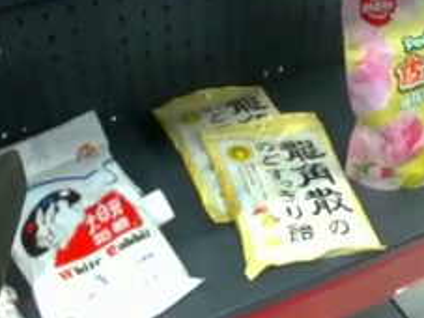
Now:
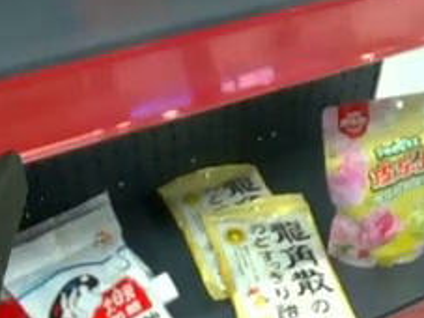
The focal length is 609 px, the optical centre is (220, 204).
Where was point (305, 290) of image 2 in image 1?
[321, 210]
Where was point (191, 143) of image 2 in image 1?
[189, 57]
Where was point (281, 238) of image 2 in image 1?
[292, 156]
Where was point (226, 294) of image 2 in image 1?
[230, 216]
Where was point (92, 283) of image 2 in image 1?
[73, 198]
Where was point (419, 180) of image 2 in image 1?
out of view
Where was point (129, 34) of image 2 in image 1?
out of view
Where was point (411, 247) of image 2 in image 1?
out of view
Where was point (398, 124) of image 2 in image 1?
out of view
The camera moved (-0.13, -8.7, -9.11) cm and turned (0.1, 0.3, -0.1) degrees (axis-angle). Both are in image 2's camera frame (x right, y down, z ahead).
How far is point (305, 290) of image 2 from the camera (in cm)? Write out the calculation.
In image 1: (321, 210)
Lens distortion: small
Without the rotation = (321, 210) rotated by (-0.1, -0.3, 0.1) degrees = (318, 211)
Parallax in y = 211 − 290 = -79 px
Pixels from centre = 211 − 204 = 7 px
Depth = (focal length × move down − pixels from centre × move ahead) ÷ parallax = (609 × (-8.7) − 7 × (-9.11)) ÷ (-79) = (-5298.3 − (-63.77)) ÷ (-79) = -5234.53 ÷ (-79) = 66.3 cm
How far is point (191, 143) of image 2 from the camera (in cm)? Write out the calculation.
In image 1: (189, 57)
Lens distortion: small
Without the rotation = (189, 57) rotated by (-0.1, -0.3, 0.1) degrees = (186, 58)
Parallax in y = 58 − 143 = -85 px
Pixels from centre = 58 − 204 = -146 px
Depth = (focal length × move down − pixels from centre × move ahead) ÷ parallax = (609 × (-8.7) − (-146) × (-9.11)) ÷ (-85) = (-5298.3 − 1330.06) ÷ (-85) = -6628.36 ÷ (-85) = 78.0 cm
